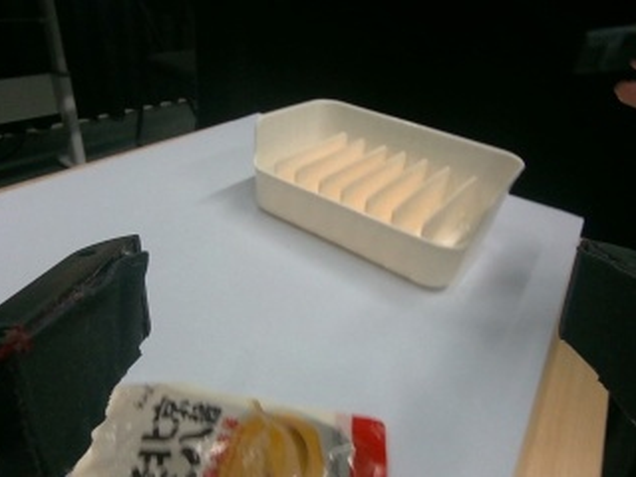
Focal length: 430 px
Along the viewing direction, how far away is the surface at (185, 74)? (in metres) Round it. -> 1.68 meters.
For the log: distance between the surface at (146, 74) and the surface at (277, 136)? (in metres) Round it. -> 2.38 meters.
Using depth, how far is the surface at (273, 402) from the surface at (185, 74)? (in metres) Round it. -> 1.68 meters.
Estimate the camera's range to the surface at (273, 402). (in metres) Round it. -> 0.26 meters.
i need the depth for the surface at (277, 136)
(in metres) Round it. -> 0.45 meters.
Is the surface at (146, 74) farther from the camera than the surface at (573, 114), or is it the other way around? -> The surface at (146, 74).
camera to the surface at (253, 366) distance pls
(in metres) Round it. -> 0.28 meters.
